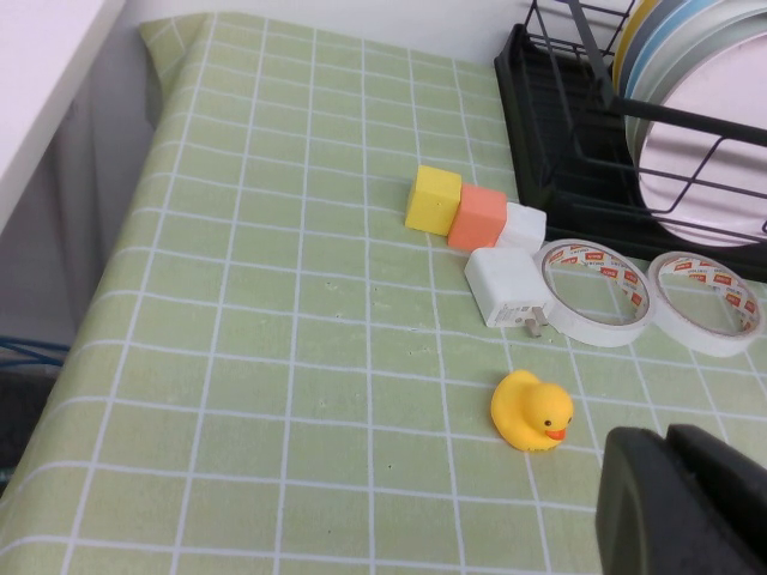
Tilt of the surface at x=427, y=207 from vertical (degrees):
4
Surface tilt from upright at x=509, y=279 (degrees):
88
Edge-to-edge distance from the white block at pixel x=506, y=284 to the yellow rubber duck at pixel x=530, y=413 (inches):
2
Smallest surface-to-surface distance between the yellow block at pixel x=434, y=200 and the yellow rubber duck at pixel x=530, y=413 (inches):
6
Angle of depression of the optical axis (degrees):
44
